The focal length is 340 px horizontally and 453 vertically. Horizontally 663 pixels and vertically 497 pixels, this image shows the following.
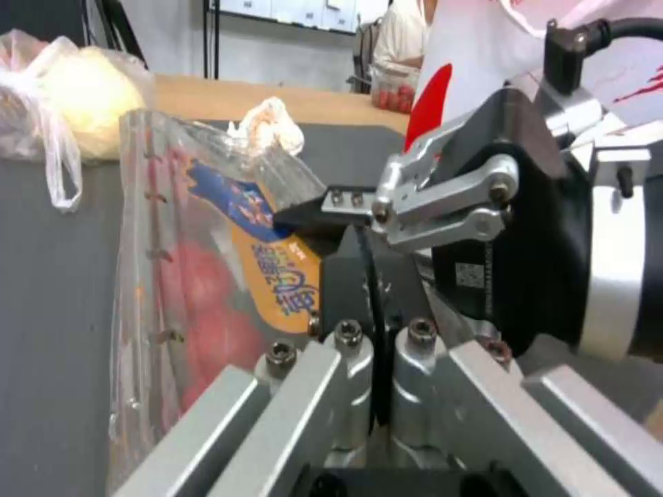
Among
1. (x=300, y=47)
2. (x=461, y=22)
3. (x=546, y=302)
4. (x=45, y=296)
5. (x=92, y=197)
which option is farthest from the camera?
(x=300, y=47)

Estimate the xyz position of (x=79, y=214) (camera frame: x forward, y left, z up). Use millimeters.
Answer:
(193, 146, 15)

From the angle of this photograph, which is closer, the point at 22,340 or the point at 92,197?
the point at 22,340

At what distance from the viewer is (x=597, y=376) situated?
6.79 inches

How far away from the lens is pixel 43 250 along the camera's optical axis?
0.539 ft

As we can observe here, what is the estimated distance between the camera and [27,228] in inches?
6.83

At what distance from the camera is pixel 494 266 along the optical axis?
120mm

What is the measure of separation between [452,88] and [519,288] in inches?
9.12

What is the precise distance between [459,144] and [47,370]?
155 mm

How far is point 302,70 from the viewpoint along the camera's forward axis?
10.129ft

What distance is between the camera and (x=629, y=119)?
0.220 m

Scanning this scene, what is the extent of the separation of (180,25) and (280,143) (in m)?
2.698

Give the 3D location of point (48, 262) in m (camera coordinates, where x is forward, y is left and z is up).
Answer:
(0.158, 0.135, -0.005)

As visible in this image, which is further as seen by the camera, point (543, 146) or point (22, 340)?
point (22, 340)

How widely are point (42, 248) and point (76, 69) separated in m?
0.115

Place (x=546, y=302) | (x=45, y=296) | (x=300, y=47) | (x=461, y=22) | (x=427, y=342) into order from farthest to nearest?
(x=300, y=47) → (x=461, y=22) → (x=45, y=296) → (x=546, y=302) → (x=427, y=342)

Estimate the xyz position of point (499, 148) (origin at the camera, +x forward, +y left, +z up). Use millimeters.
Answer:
(95, -48, 22)

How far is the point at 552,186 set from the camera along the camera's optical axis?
3.77 inches

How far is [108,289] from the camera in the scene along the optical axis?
152 mm

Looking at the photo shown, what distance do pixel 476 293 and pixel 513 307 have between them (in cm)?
1.3

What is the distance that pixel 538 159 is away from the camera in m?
0.095

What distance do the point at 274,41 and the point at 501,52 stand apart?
2937 millimetres

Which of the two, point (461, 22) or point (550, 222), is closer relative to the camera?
point (550, 222)
